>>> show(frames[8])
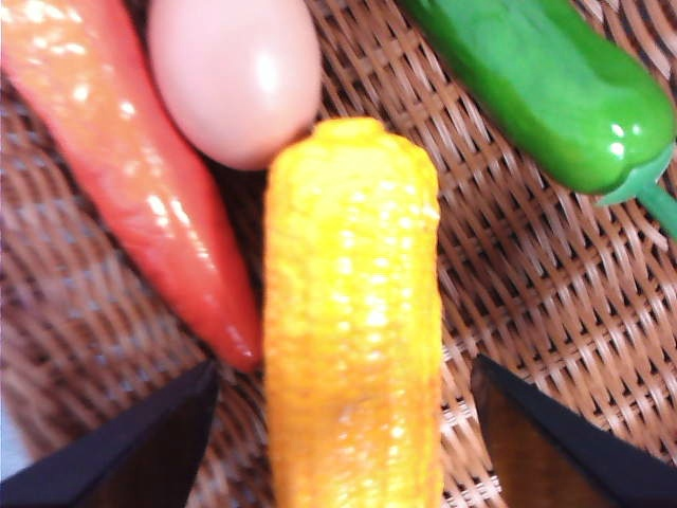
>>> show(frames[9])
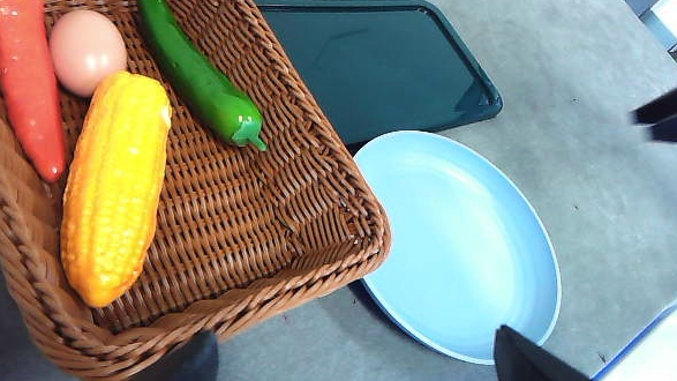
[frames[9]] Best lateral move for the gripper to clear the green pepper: right.
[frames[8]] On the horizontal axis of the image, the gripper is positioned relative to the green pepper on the left.
